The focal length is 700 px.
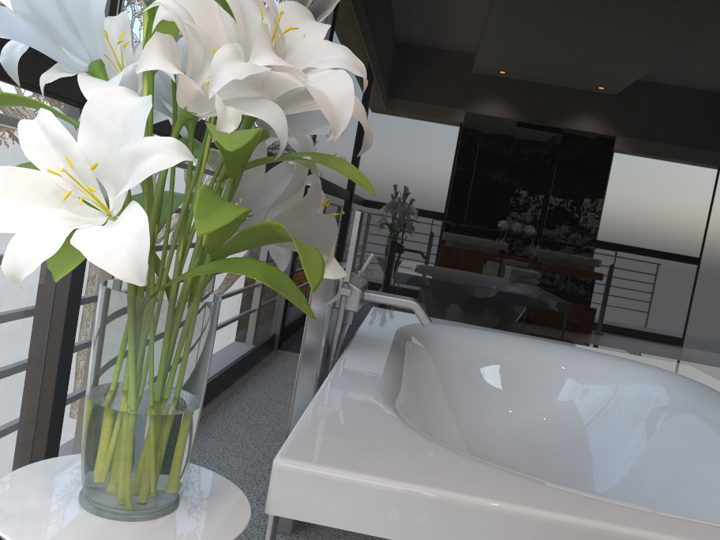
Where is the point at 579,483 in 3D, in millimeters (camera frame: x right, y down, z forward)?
(775, 755, 2466)

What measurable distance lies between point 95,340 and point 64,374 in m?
0.85

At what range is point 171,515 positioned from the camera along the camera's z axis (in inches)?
33.0

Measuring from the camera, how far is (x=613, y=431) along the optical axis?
254cm

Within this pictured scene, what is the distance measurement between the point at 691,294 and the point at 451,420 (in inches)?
84.3

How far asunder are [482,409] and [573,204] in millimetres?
1781

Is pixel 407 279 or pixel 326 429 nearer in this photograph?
pixel 326 429

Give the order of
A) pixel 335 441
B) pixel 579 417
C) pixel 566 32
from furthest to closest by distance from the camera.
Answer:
pixel 566 32 > pixel 579 417 > pixel 335 441

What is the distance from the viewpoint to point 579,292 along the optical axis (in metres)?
4.02

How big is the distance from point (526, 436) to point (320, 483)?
179cm

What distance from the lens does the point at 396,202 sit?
4.08m

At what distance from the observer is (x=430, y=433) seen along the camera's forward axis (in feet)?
7.64

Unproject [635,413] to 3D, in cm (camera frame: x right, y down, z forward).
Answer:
(100, 52, 252)

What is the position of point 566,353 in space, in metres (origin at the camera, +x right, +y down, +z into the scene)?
(0.81, 0.33, 2.74)

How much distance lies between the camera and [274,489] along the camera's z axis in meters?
1.01

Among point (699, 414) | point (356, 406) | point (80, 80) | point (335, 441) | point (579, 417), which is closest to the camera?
point (80, 80)

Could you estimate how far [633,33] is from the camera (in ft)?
12.8

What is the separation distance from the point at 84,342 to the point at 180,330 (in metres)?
2.92

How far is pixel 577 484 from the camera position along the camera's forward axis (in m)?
2.47

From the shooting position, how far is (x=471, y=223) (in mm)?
4049

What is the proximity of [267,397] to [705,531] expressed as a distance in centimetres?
232

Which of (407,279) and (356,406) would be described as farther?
(407,279)
